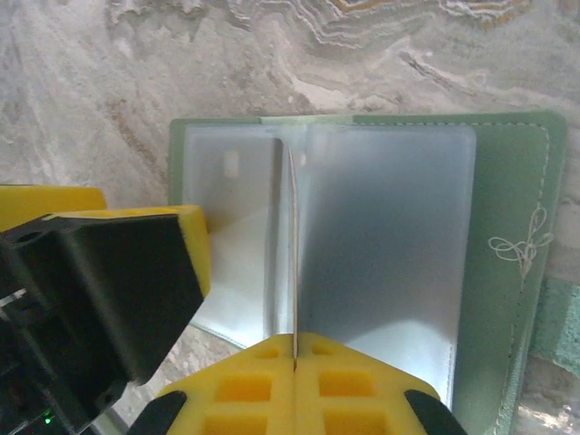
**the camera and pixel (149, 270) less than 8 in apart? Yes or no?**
Yes

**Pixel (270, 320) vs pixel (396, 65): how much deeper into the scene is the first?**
1.6 in

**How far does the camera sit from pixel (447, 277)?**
4.1 in

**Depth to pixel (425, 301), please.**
4.3 in

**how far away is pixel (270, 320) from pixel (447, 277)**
3.0 in

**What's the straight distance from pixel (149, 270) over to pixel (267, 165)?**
2.4 in

